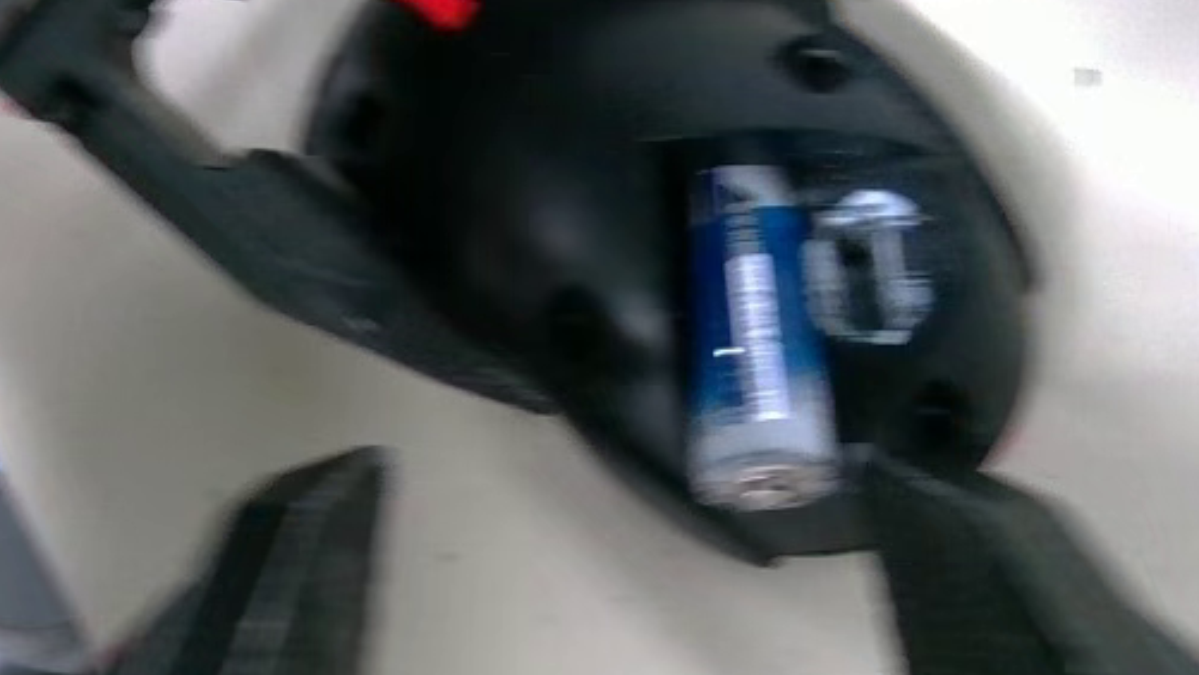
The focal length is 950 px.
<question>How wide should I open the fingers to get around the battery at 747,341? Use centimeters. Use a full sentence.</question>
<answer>The physical width of the battery at 747,341 comes out to 1.5 cm.</answer>
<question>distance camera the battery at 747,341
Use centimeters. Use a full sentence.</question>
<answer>Measured from the camera, the battery at 747,341 is 10.6 cm away.</answer>
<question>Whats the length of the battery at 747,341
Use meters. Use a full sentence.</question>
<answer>From one end to the other, the battery at 747,341 is roughly 0.041 m.</answer>
